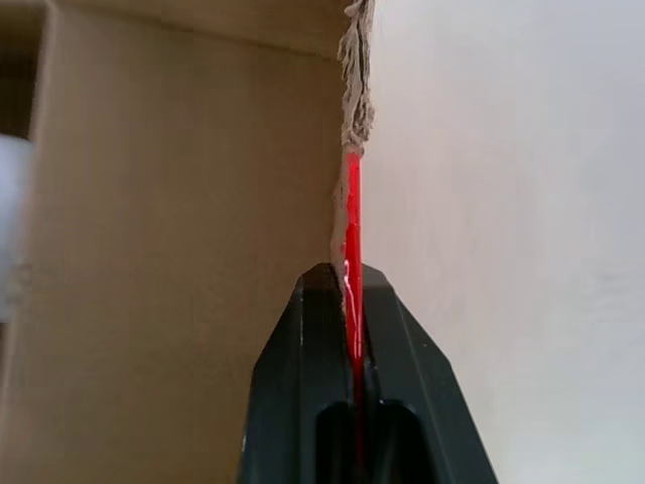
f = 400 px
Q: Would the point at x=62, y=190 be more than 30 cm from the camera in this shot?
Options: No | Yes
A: No
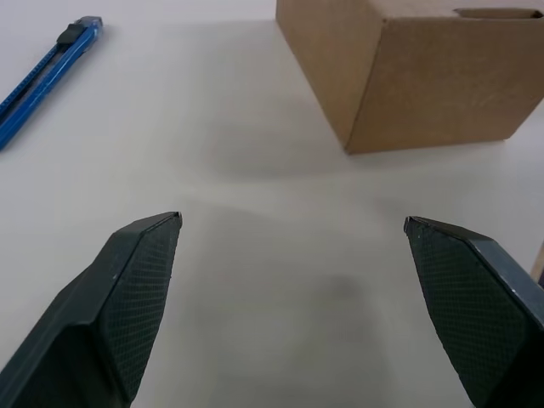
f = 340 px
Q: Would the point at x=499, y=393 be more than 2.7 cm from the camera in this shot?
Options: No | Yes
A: Yes
